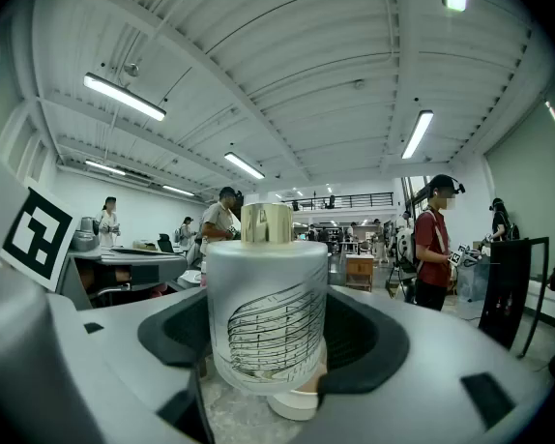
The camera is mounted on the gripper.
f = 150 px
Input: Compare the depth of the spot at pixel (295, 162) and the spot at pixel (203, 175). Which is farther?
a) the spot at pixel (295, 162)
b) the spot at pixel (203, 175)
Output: b
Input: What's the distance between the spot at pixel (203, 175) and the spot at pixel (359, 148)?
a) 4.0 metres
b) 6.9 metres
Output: a
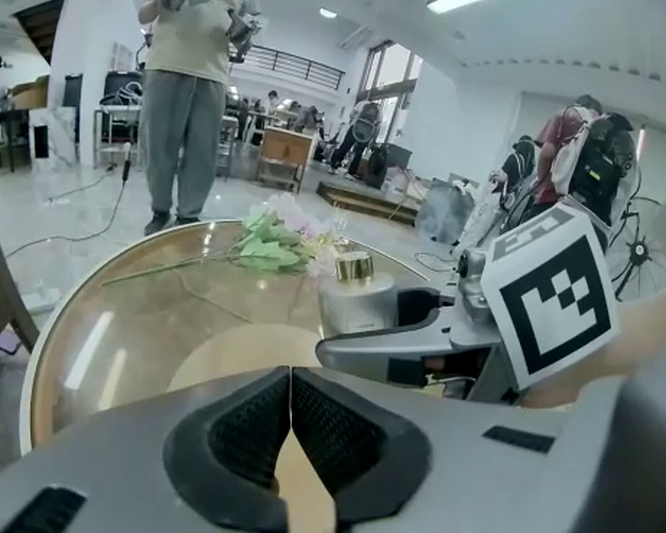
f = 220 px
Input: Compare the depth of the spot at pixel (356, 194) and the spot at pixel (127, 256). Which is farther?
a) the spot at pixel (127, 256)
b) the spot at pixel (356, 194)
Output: b
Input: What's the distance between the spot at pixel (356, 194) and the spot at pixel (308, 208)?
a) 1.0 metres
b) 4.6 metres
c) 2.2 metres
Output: a
